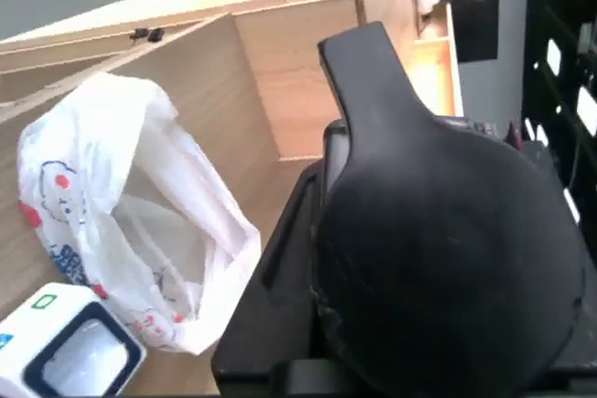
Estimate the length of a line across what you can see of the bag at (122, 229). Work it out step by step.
Real size: about 20.7 cm
Edge pixels: (61, 271), (214, 169)
Size in the image = sqrt((214 - 61)^2 + (271 - 169)^2) = 184 px
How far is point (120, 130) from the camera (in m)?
0.36
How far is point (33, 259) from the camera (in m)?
0.37
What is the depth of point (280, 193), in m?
0.92
